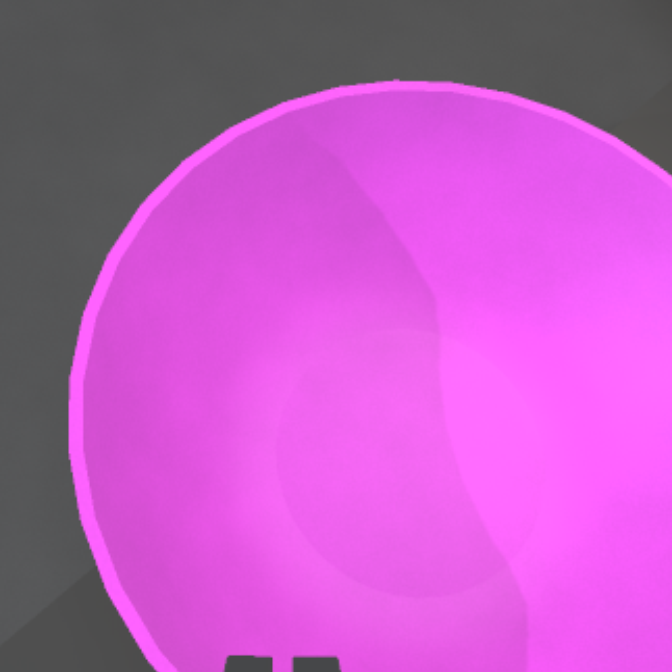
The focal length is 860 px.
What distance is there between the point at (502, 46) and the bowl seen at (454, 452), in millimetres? Around 151 mm.
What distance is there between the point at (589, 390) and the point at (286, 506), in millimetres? Around 95 mm.
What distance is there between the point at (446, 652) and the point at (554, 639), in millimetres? Around 28 mm.
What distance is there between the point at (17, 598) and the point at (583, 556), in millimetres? Around 151 mm.
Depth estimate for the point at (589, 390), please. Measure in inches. Around 9.9 in.
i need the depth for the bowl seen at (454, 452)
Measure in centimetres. Around 24.3 cm.
